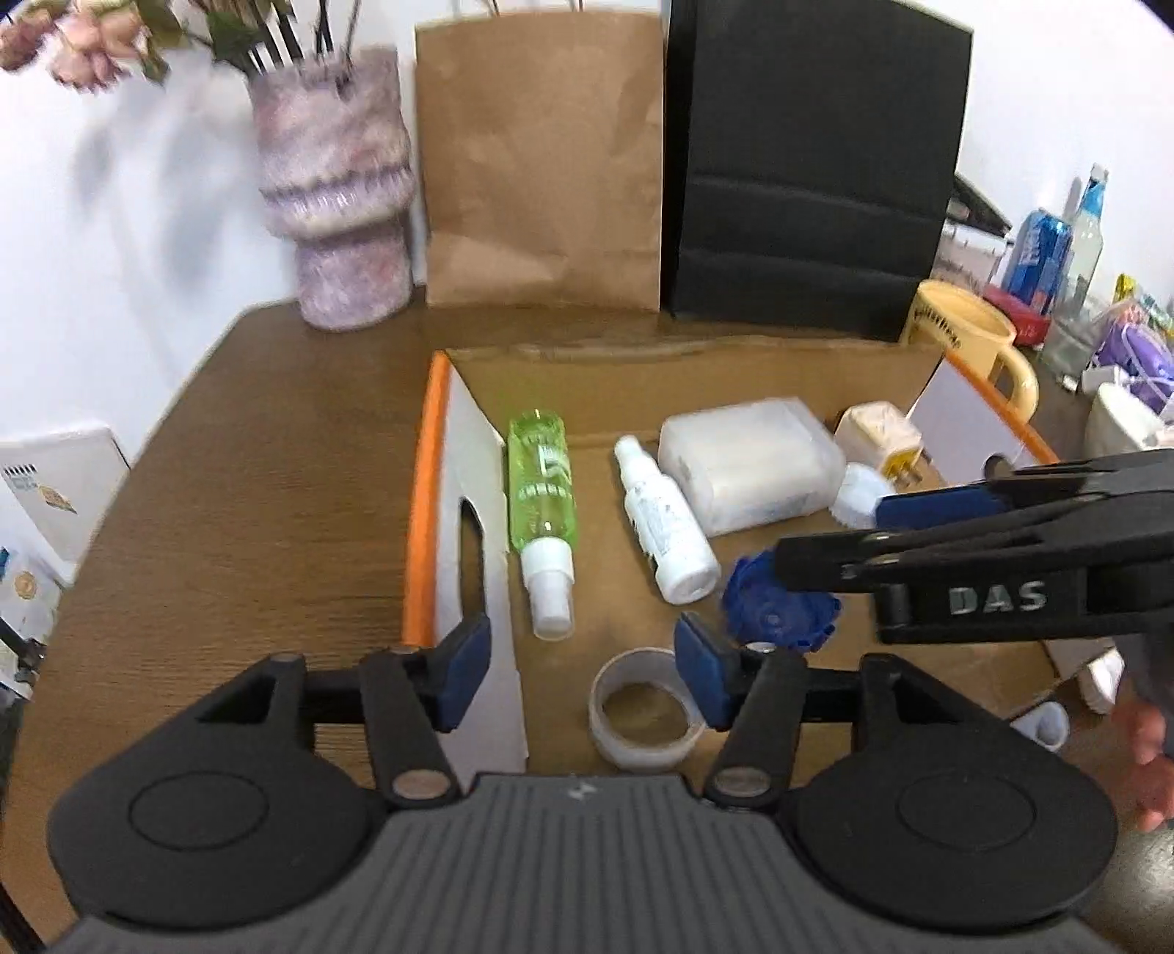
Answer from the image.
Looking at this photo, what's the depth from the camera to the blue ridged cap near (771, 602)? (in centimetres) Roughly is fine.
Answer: 22 centimetres
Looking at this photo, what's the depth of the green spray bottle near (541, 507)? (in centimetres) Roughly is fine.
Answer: 25 centimetres
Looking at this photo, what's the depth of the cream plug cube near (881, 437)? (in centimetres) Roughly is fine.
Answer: 29 centimetres
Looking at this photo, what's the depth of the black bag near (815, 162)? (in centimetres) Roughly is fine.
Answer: 36 centimetres
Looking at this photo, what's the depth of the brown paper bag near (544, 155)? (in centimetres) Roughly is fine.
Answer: 39 centimetres
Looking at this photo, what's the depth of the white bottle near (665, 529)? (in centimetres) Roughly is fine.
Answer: 25 centimetres
